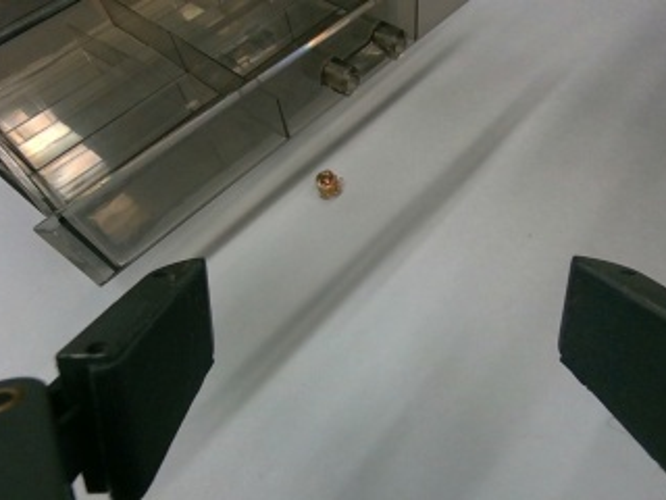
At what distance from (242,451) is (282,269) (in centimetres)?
7.9

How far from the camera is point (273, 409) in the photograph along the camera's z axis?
0.17 metres

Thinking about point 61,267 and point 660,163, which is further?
point 61,267

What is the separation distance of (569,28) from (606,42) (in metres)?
0.03

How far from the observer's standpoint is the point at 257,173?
0.25 meters

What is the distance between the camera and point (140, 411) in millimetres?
68

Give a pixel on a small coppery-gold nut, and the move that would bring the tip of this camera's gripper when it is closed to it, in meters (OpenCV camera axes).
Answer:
(327,184), offset (-0.017, -0.040, 0.118)

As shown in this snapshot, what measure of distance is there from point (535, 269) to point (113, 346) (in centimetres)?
16.7

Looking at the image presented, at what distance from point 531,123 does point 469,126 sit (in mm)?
32

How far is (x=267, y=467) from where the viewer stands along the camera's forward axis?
6.30 inches

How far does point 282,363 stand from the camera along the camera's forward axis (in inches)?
7.19

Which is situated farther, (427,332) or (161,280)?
(427,332)

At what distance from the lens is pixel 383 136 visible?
9.84 inches

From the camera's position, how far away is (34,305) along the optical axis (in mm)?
227

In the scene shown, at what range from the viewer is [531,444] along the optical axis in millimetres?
148

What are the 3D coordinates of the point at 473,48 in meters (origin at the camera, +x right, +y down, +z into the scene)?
(0.090, -0.128, 0.282)

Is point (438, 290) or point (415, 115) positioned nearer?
point (438, 290)

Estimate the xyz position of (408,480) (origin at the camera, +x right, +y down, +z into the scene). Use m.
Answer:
(0.025, 0.077, 0.149)
